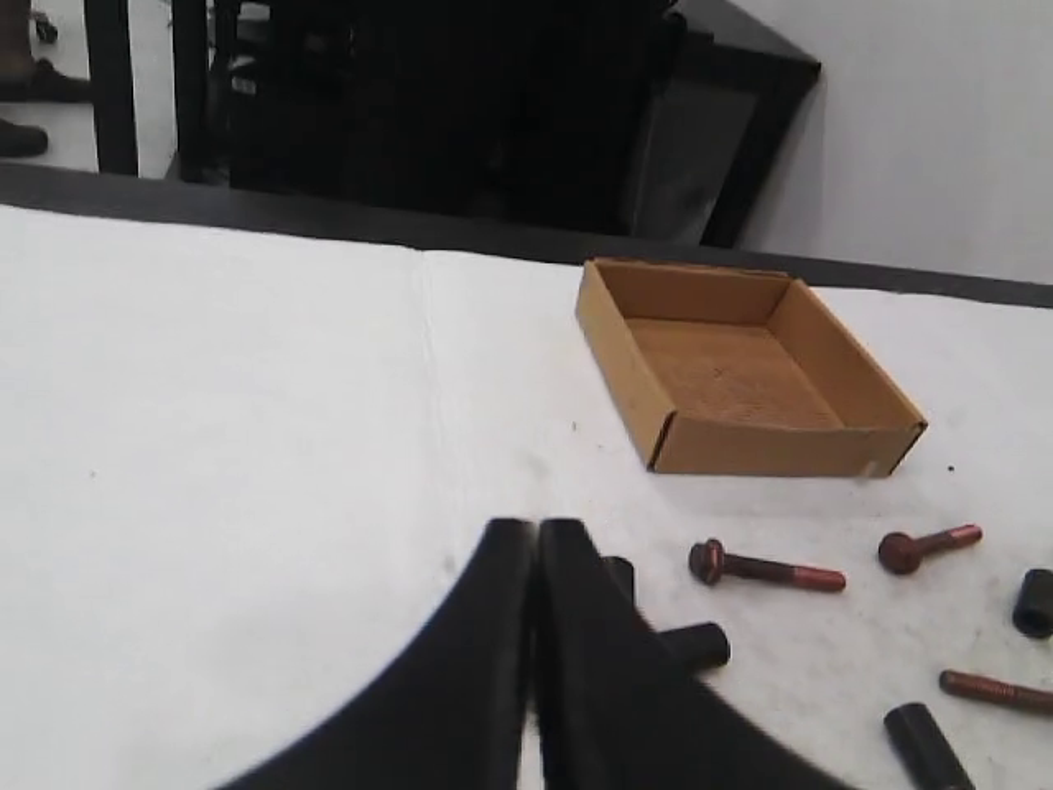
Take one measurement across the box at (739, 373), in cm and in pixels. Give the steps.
True size ≈ 16.9 cm
Opposite edges: (598, 363), (897, 386)
Size in the image = √((897 - 598)² + (386 - 363)²) = 300 px
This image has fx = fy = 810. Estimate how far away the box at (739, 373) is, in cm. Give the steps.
Depth = focal length × true size / size in the image = 810 × 16.9 / 300 = 45.6 cm
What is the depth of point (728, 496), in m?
0.416
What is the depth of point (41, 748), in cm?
24.7
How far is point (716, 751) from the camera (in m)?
0.063
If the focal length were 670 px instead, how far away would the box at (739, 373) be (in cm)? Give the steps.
Depth = focal length × true size / size in the image = 670 × 16.9 / 300 = 37.7 cm
